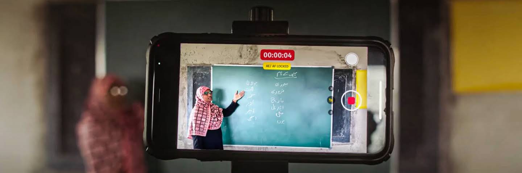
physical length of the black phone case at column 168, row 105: 15.7 cm
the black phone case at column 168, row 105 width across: 7.9 cm
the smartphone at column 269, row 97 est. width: 8.0 cm
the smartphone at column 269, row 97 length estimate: 15.9 cm
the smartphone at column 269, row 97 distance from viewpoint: 22.7 cm
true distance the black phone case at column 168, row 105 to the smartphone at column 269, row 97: 6.5 cm
